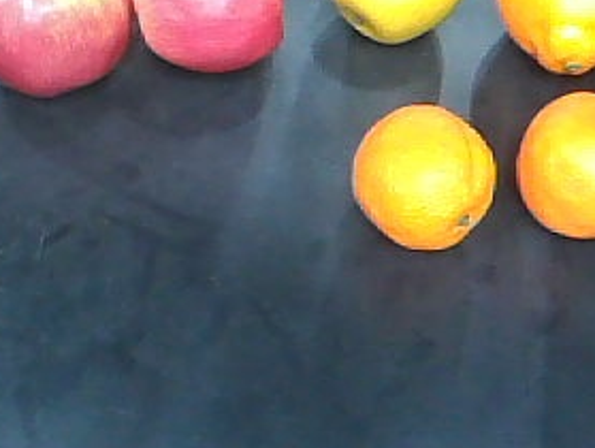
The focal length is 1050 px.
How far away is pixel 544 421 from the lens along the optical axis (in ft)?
1.68

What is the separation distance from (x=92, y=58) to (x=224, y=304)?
0.16m

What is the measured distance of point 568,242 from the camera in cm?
57.4

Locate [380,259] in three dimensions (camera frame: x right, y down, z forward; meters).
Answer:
(0.045, 0.019, 0.568)

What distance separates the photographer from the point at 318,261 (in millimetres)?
567

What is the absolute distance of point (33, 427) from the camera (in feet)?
1.67

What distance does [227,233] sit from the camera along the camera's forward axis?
578 millimetres

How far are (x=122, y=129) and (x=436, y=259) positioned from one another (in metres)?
0.20

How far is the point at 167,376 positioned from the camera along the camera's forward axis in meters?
0.53

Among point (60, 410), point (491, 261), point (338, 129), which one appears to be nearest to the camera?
point (60, 410)

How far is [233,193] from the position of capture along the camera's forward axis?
0.59m

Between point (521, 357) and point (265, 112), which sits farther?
point (265, 112)

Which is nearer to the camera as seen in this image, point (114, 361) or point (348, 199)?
point (114, 361)

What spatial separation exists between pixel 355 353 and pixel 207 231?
108 mm

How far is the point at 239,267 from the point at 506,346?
0.480 feet

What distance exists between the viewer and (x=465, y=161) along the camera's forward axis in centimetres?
53.0

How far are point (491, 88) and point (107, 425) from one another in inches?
11.99

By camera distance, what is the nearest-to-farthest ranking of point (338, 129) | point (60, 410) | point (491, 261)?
point (60, 410), point (491, 261), point (338, 129)

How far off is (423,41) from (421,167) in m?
0.16

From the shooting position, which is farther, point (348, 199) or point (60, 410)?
point (348, 199)

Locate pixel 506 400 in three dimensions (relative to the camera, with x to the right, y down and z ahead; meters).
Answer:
(0.104, 0.088, 0.519)

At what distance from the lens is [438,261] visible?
22.31 inches

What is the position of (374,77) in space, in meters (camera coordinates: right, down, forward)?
(0.047, -0.089, 0.645)
